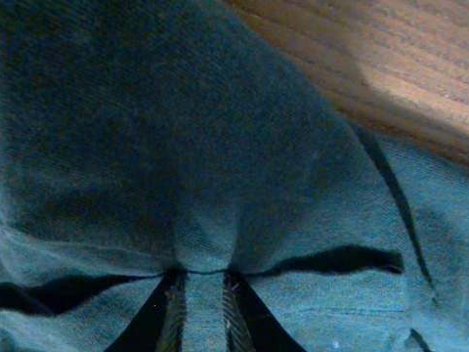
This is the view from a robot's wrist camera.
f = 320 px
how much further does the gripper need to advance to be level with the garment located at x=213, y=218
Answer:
0.2 inches
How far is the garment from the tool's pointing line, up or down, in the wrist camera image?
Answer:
up: 0.9 inches
